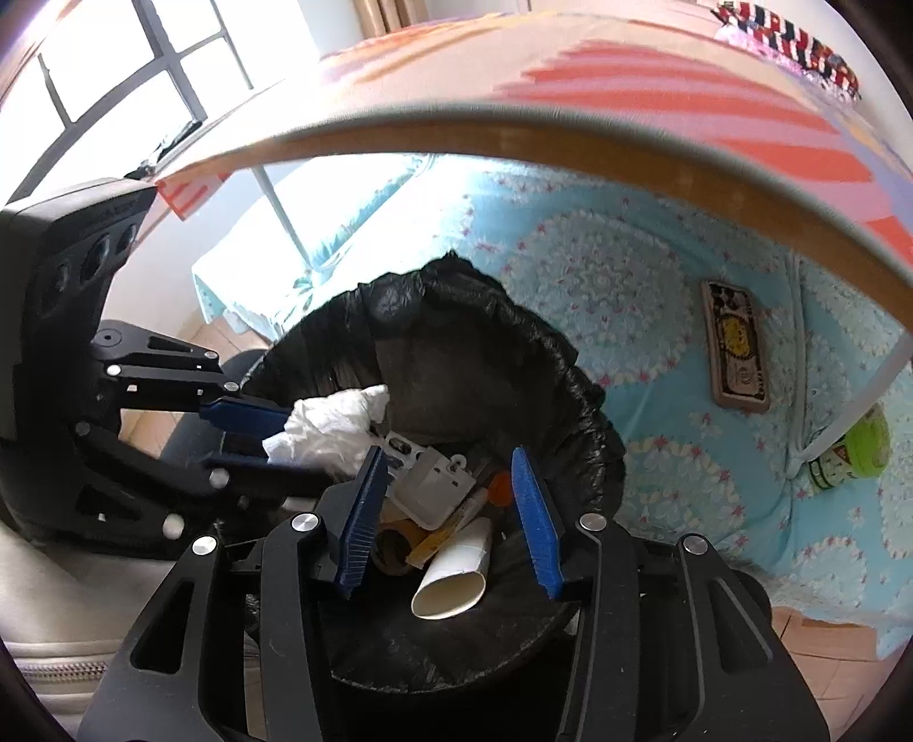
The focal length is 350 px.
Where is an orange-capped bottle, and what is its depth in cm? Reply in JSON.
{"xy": [491, 494], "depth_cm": 28.0}
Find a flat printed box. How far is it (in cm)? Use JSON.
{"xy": [736, 349], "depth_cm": 28.3}
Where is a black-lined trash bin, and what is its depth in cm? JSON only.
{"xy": [514, 343], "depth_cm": 17.8}
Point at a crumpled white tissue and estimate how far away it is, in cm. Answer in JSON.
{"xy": [331, 426], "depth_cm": 13.4}
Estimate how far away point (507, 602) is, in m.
0.155
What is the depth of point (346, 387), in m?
0.246
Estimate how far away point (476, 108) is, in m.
0.078
